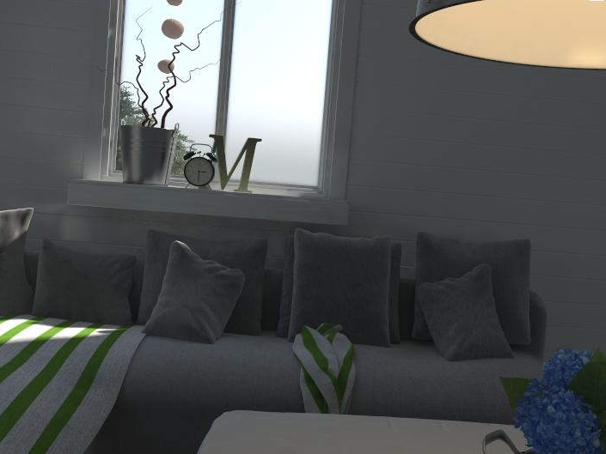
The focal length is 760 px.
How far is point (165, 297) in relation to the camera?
3.66 meters

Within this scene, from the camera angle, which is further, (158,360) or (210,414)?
(158,360)

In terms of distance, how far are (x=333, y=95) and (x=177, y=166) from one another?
98 cm

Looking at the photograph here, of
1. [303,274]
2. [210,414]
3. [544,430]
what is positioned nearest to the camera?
[544,430]

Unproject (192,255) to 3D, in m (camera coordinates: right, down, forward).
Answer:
(-0.55, 0.14, 3.81)

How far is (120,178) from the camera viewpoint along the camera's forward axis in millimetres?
4368

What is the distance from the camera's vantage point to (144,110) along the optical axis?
160 inches

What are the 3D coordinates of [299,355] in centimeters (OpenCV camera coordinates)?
(-1, 56, 333)

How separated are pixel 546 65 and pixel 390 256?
2427 millimetres

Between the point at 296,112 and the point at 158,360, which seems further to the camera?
the point at 296,112

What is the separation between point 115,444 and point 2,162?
2016mm

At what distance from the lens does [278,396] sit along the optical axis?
310 cm

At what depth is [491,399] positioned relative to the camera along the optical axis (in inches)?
125

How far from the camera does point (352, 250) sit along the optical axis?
3.84 meters

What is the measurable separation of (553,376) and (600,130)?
11.5 ft

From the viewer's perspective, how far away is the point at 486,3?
1.46m

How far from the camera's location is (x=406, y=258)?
443cm

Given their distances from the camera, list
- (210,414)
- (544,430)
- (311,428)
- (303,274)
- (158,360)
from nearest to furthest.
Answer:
1. (544,430)
2. (311,428)
3. (210,414)
4. (158,360)
5. (303,274)

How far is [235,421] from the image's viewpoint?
1.90 metres

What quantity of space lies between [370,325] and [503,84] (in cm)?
169

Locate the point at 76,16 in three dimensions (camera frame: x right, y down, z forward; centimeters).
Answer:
(-125, -117, 428)

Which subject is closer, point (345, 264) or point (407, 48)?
point (345, 264)

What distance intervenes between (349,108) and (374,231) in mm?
721
